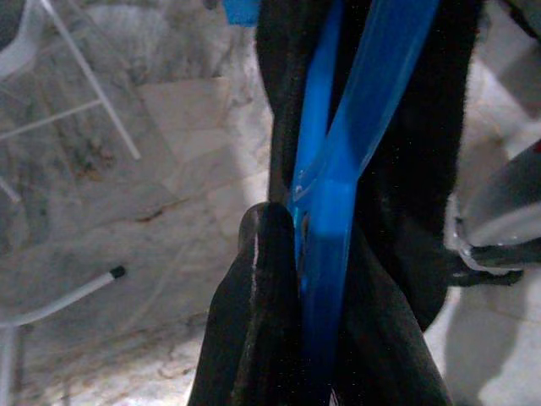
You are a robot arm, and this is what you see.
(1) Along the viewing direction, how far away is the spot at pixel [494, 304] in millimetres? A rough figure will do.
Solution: 681 millimetres.
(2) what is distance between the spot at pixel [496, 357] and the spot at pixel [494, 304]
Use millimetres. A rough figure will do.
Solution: 99 millimetres.
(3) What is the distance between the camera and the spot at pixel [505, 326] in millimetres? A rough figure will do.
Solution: 664 millimetres.
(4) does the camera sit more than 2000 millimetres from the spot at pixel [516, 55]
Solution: No.
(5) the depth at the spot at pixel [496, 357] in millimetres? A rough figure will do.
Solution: 647 millimetres.
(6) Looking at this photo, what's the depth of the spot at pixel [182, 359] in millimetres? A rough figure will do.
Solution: 755 millimetres.
